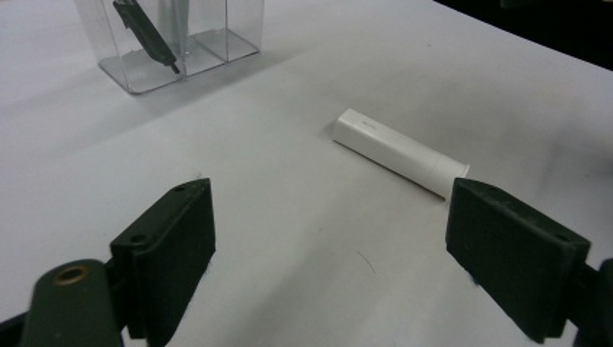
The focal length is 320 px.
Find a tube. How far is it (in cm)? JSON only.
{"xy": [398, 152], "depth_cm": 20.3}
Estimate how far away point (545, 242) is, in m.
0.064
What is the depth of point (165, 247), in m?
0.068
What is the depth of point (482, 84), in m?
0.328
